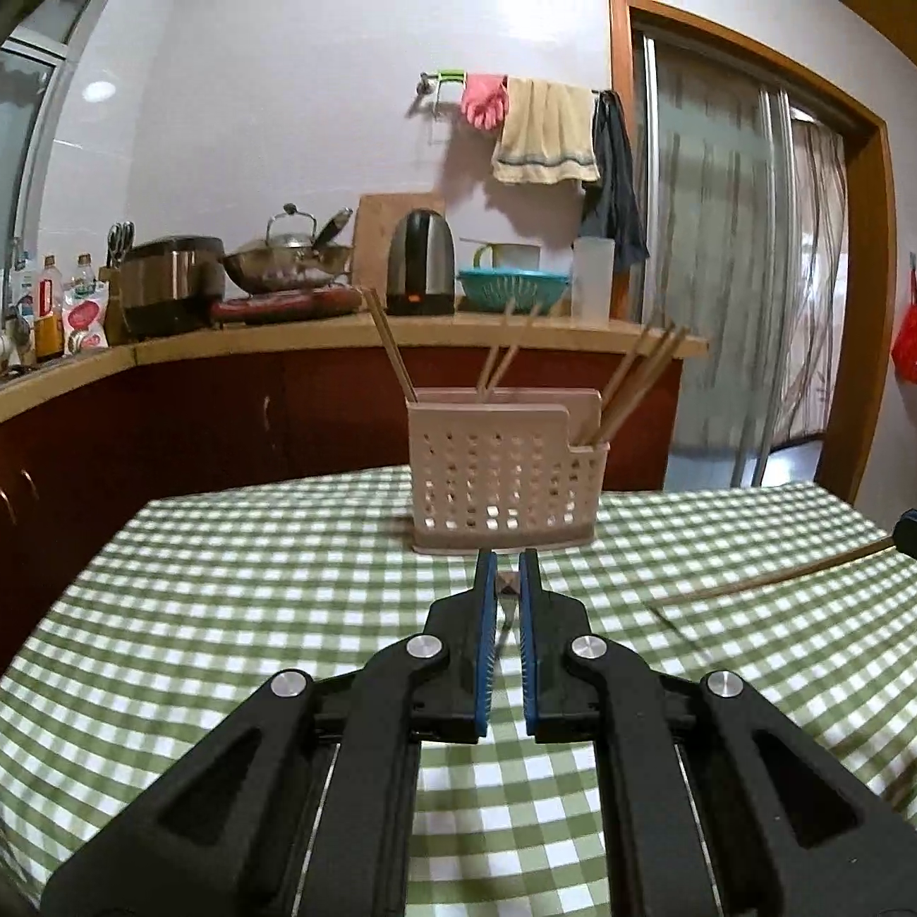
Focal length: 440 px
What distance separates the white perforated utensil basket from the camera?
Answer: Looks like 382mm.
Looking at the white perforated utensil basket, how wide is it?
Answer: I'd estimate 179mm.
what is distance of the brown wooden chopstick seen at column 404, row 380 to the camera
Answer: It's about 351mm away.
Any idea how far the kettle seen at column 420, row 262 is from the brown wooden chopstick seen at column 404, row 380?
Answer: It comes to 542mm.
